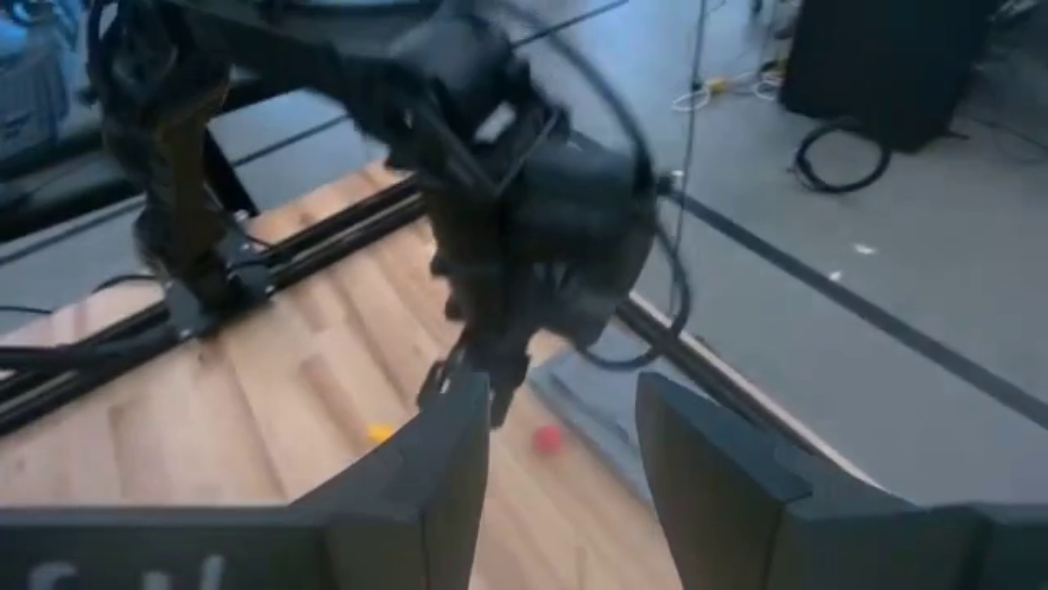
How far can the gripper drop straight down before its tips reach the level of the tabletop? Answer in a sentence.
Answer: The tips are 38.6 centimetres up.
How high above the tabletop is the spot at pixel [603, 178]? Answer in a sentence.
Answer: Its height is 32.3 centimetres.
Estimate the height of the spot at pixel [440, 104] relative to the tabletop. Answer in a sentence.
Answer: It's 36.3 centimetres up.
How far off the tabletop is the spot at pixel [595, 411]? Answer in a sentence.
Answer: It's 1.6 centimetres up.
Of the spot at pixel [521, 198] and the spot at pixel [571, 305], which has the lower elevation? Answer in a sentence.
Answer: It's the spot at pixel [571, 305].
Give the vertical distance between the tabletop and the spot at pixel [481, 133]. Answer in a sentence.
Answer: Its height is 34.3 centimetres.
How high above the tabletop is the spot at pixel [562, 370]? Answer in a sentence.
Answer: Its height is 1.8 centimetres.
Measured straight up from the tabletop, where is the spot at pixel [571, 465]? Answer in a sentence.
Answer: Its height is 0.0 centimetres.
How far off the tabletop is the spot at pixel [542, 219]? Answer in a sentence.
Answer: Its height is 30.4 centimetres.
